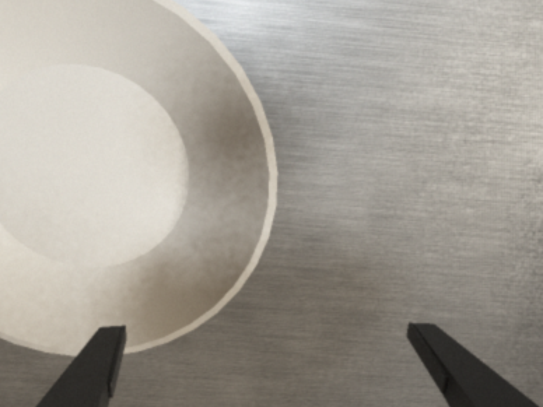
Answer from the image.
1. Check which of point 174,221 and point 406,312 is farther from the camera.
point 406,312
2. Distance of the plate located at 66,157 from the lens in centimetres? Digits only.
20.0
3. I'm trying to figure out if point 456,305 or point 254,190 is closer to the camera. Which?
point 254,190
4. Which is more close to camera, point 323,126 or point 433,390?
point 323,126
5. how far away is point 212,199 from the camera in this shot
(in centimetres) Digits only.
20.7
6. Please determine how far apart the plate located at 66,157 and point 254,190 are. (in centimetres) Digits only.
7.5
